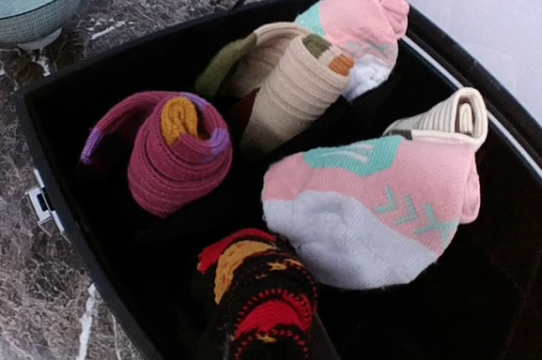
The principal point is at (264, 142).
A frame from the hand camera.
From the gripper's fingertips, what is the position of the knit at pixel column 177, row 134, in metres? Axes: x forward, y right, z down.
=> (0.004, -0.027, -0.054)
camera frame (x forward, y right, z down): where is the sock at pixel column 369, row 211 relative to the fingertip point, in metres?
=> (0.020, 0.039, -0.026)
